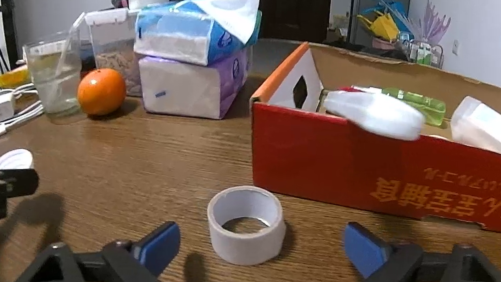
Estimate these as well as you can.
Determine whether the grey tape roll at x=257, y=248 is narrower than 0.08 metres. Yep
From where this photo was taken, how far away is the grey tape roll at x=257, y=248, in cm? The depth is 15 centimetres.
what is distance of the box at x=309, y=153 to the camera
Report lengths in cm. Estimated at 19 centimetres.
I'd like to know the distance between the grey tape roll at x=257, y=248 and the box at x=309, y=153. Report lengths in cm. About 7 centimetres, straight-line.
